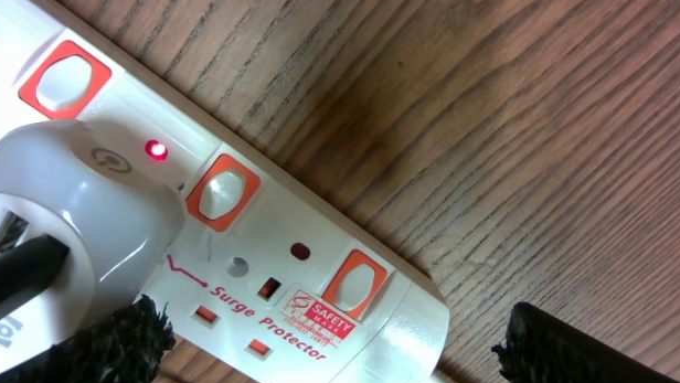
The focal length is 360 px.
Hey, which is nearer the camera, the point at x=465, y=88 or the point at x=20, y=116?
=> The point at x=20, y=116.
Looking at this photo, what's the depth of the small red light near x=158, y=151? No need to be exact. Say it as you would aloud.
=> Eleven centimetres.
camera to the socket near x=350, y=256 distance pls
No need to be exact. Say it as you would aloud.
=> Twelve centimetres.
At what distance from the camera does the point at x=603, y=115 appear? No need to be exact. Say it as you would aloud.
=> Thirteen centimetres.
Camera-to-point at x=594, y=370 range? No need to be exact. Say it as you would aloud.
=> Six centimetres.
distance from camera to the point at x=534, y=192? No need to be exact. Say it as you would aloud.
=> Fourteen centimetres.
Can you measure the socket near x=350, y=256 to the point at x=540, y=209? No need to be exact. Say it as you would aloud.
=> Eight centimetres.
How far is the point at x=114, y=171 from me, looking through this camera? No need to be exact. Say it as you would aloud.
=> Eight centimetres.
